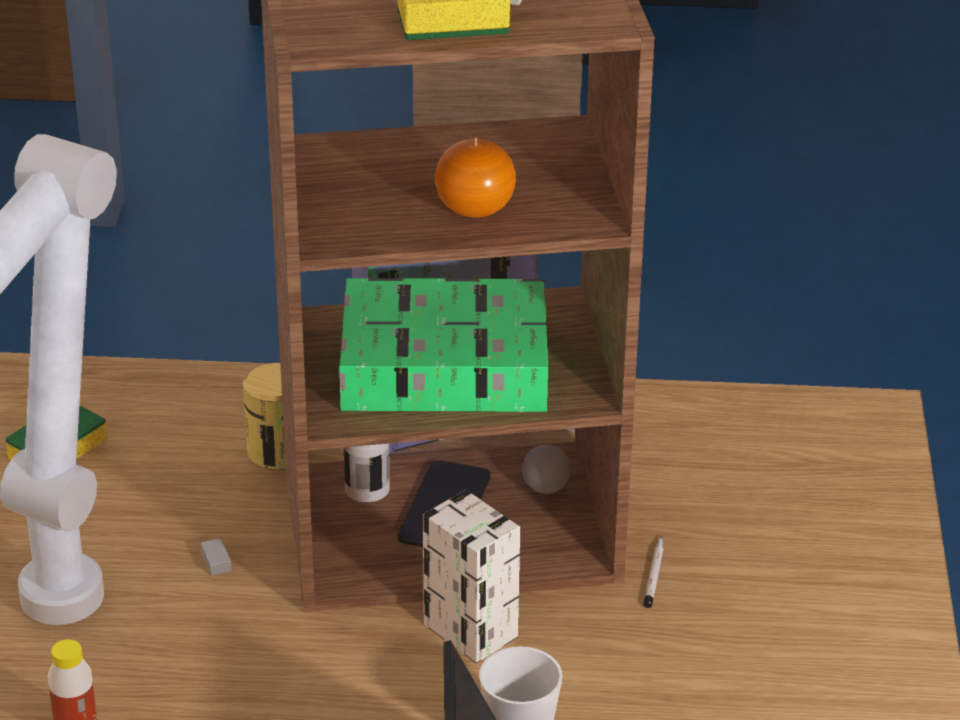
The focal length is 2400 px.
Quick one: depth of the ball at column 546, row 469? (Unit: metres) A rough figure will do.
2.8m
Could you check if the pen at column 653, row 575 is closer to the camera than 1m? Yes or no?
no
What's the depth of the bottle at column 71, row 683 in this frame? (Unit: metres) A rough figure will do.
2.4m
